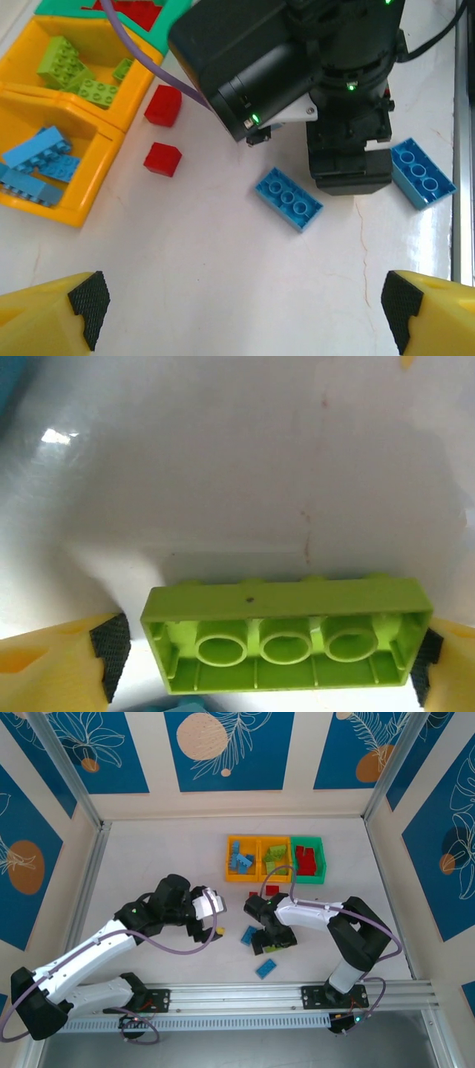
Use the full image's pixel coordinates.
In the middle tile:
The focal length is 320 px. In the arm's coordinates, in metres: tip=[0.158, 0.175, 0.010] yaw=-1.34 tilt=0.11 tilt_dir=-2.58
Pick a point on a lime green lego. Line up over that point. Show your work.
Lime green lego: pixel (284, 638)
Going straight down, the gripper lands at: (266, 629)
Gap right in the picture ≈ 0.005 m
Gap up in the picture ≈ 0.006 m, ignoring height (the point only appears below the landing spot because of the viewpoint)
Picture right, in the arm's axes = (cos(yaw), sin(yaw)) = (cos(-1.34), sin(-1.34)) = (0.229, -0.973)
Picture up, in the arm's axes = (-sin(yaw), cos(yaw)) = (0.973, 0.229)
Move = gap right × picture right + gap up × picture up = 0.005 × (0.229, -0.973) + 0.006 × (0.973, 0.229) = (0.007, -0.003) m
Goal = tip + move = (0.158, 0.175) + (0.007, -0.003) = (0.165, 0.172) m
Length of the move = √(0.007² + (-0.003)²) = 0.008 m
Already lined up (within 0.02 m)? 0.008 < 0.02, so yes
